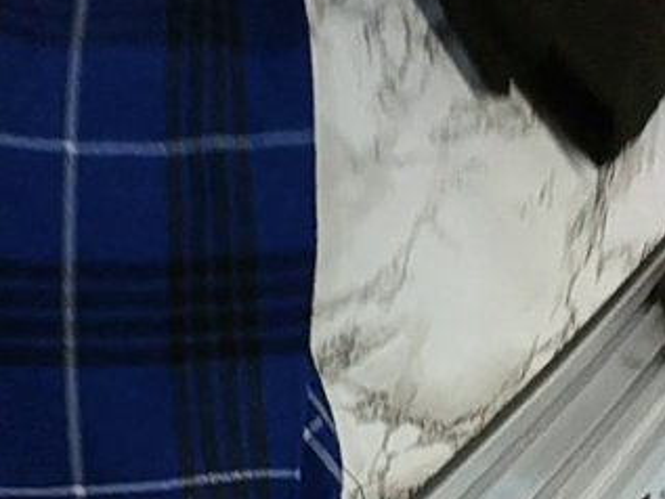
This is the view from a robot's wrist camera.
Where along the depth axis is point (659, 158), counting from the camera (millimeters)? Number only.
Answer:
392
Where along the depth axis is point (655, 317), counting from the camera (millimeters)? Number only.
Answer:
365
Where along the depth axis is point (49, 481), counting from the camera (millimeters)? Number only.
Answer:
224
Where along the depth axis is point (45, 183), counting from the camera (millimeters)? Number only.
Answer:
247
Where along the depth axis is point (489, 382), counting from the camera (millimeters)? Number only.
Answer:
313
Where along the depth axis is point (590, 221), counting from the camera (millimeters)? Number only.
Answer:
356
